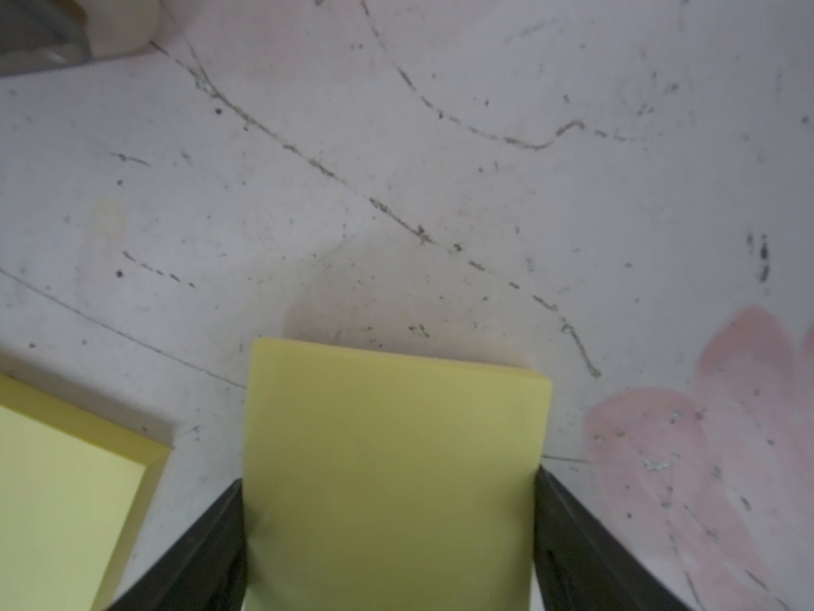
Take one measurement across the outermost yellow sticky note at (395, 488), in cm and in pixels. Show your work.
True size ~ 7.1 cm
Edge pixels: (244, 472), (532, 503)
Size in the image = sqrt((532 - 244)**2 + (503 - 472)**2) = 290 px
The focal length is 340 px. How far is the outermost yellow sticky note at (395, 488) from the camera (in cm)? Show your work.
Depth = focal length * true size / size in the image = 340 * 7.1 / 290 = 8.3 cm
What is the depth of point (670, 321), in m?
0.10
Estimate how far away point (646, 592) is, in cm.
6.1
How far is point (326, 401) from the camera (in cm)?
8.2
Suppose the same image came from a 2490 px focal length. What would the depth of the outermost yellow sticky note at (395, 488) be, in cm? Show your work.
Depth = focal length * true size / size in the image = 2490 * 7.1 / 290 = 61.0 cm
